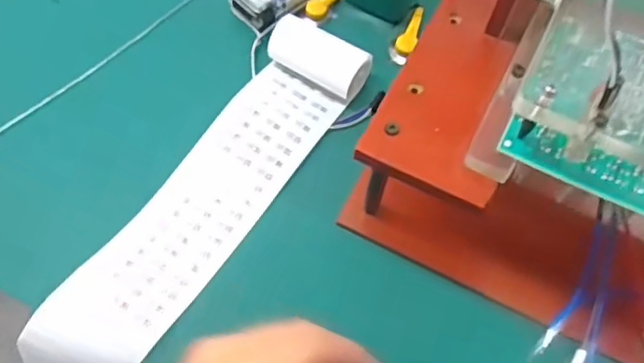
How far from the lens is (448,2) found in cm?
36.4

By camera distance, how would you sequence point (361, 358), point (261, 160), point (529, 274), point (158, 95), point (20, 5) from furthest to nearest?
point (20, 5), point (158, 95), point (261, 160), point (529, 274), point (361, 358)

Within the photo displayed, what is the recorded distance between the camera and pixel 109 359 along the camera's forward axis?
0.345 m

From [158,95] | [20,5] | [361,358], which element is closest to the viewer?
[361,358]

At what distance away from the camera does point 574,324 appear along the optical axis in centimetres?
35.8

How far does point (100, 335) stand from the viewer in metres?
0.348

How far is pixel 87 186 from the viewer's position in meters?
0.443

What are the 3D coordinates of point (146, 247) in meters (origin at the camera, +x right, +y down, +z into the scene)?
(-0.110, 0.042, 0.381)

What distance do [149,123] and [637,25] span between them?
1.058 ft

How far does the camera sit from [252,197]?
402mm

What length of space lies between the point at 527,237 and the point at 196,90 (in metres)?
0.263

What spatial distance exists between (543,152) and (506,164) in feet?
0.060

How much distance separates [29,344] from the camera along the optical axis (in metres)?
0.351

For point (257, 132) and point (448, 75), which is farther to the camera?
point (257, 132)

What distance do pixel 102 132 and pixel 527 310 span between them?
0.314 m

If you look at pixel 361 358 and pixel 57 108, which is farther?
pixel 57 108

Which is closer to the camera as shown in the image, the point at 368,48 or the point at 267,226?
the point at 267,226

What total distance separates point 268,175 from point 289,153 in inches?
0.86

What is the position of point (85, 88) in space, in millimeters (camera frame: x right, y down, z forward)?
(-171, -67, 444)

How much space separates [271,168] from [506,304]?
16.9 centimetres

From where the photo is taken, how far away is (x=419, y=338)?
0.369 metres

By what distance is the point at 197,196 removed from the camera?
0.400m

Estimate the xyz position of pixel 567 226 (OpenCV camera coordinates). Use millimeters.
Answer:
(142, 27, 366)
